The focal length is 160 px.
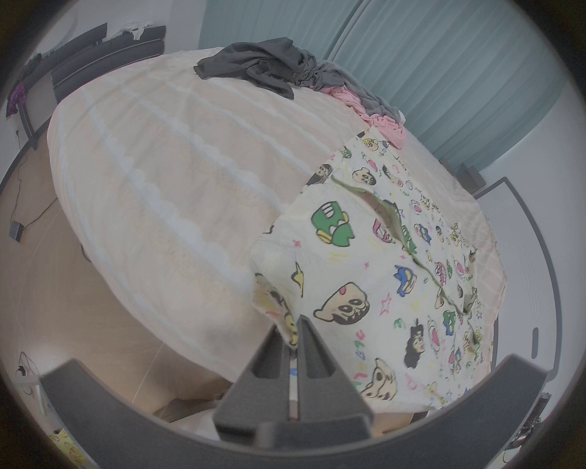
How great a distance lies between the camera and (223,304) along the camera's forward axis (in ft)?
0.341

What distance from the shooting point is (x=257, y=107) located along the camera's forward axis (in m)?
0.224

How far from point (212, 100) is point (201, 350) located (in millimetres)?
331

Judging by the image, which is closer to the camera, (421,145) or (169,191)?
(169,191)

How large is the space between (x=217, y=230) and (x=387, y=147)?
0.396 m

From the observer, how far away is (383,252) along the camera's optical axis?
0.534ft

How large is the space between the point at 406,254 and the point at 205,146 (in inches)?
11.07

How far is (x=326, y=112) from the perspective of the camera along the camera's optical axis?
31.8 cm

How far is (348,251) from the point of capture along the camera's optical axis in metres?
0.144

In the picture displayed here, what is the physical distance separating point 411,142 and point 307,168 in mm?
871

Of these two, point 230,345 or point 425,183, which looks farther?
point 425,183

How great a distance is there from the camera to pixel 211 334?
3.80 inches

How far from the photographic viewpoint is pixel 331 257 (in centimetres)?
13.6

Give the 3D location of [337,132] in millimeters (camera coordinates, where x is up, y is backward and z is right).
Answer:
(207, -280, 93)

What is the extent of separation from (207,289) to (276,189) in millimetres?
114

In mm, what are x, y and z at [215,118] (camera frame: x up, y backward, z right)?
(163, -177, -107)

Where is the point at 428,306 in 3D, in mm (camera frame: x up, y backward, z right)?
(-99, -162, 187)

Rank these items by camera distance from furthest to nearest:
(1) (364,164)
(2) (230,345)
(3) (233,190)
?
(1) (364,164) → (3) (233,190) → (2) (230,345)

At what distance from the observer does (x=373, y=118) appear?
39.8 centimetres

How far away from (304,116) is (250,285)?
0.311 metres

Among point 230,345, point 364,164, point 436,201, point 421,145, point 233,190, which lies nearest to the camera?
point 230,345

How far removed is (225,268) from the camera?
11.2cm

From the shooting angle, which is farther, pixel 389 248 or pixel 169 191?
pixel 389 248
